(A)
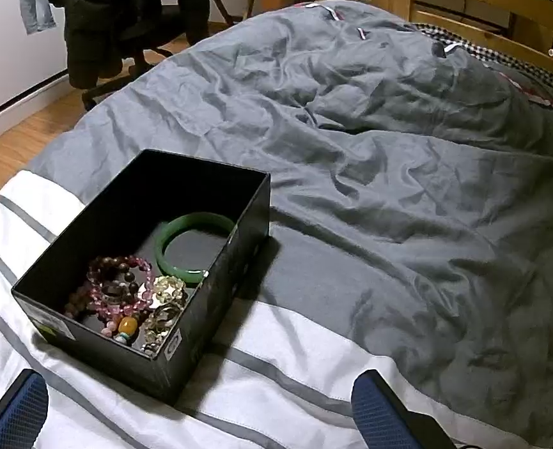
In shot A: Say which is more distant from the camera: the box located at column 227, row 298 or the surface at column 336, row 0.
surface at column 336, row 0

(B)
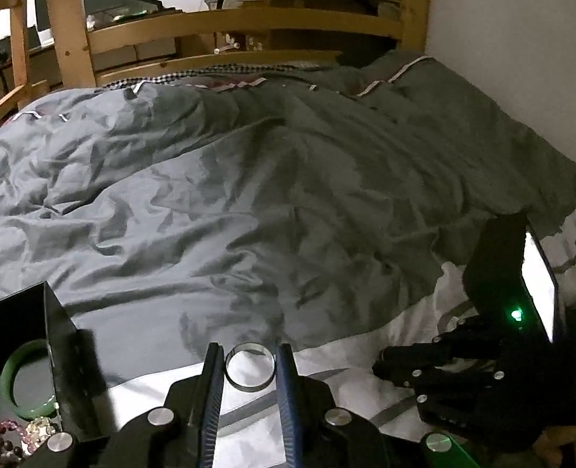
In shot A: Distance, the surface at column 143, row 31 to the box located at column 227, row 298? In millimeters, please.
1319

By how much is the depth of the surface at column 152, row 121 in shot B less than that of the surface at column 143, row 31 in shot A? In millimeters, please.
871

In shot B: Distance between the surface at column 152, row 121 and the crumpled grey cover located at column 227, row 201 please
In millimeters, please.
163

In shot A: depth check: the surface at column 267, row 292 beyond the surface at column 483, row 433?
Yes.

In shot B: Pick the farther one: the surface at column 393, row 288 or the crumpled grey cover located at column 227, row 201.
crumpled grey cover located at column 227, row 201

